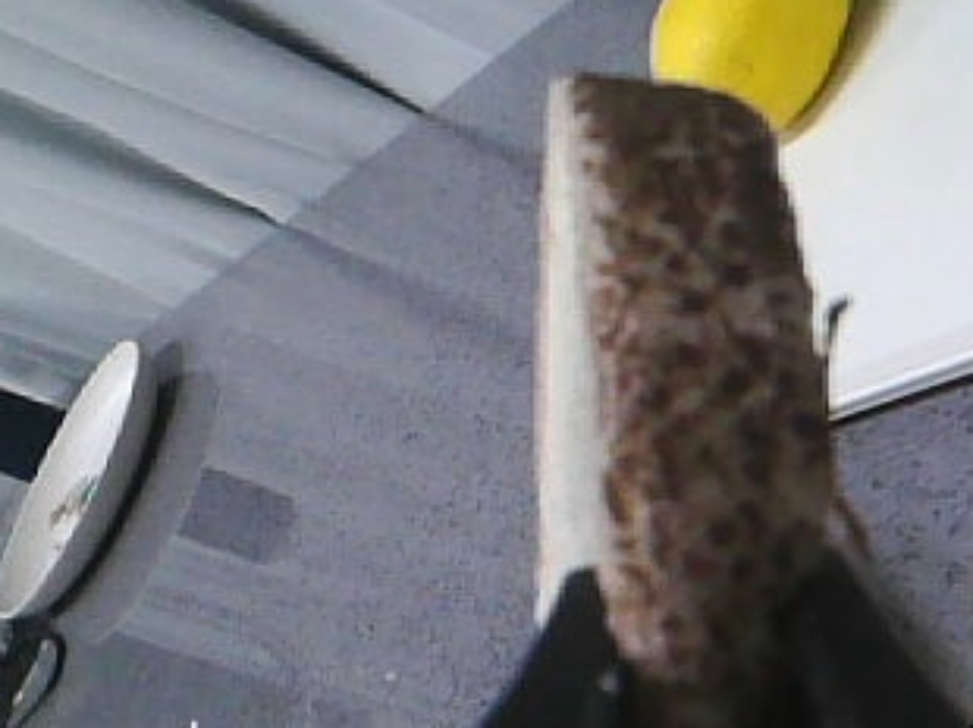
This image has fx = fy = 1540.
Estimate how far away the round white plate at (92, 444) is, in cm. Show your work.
Actual size: about 19.1 cm
Edges: (15, 616), (144, 358)
Apparent size = sqrt((144 - 15)^2 + (616 - 358)^2) = 288 px
Distance from the camera = focal length * actual size / apparent size = 1540 * 19.1 / 288 = 102.1 cm
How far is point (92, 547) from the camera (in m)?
1.022
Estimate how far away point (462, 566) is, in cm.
59.1
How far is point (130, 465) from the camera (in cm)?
103.4
